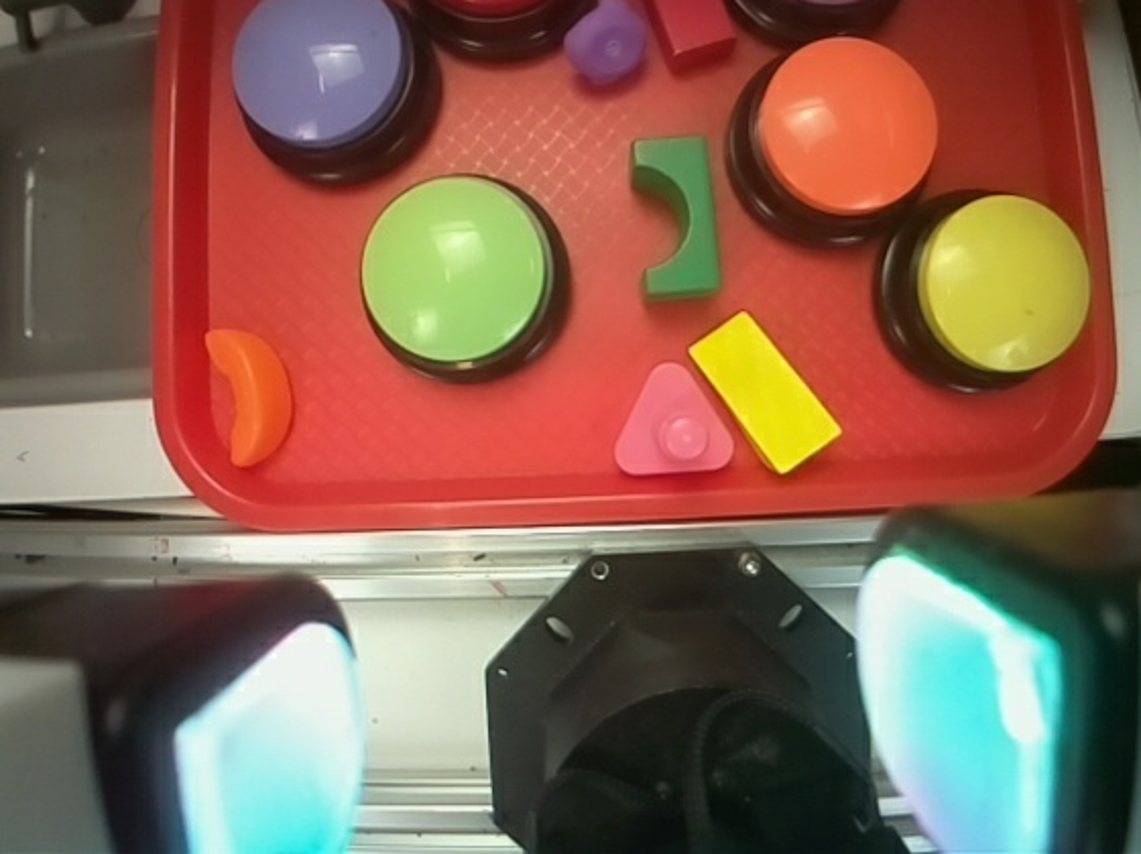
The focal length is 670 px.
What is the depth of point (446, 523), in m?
0.281
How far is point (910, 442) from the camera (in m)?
0.291
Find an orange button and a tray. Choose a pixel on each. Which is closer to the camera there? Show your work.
Orange button: at (847, 110), depth ≈ 25.8 cm
Tray: at (391, 448), depth ≈ 29.5 cm
Comparison: 25.8 < 29.5
Answer: orange button
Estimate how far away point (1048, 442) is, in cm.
28.6
